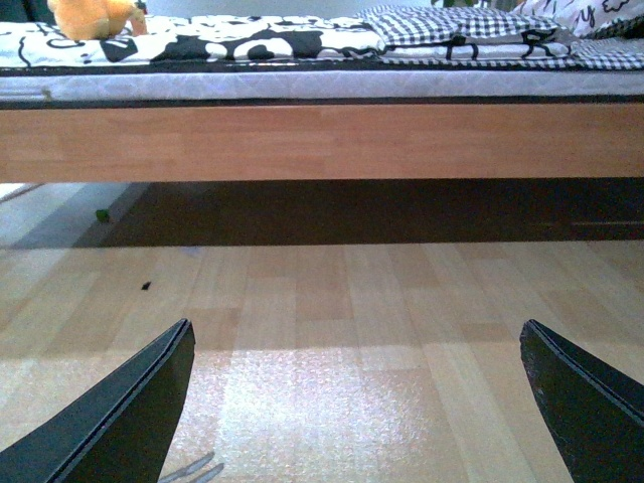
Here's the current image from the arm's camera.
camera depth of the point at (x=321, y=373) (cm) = 79.0
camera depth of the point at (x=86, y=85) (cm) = 84.3
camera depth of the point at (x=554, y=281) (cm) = 102.2
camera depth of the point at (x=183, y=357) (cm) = 9.3
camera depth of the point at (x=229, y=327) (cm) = 90.1
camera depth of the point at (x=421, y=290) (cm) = 100.4
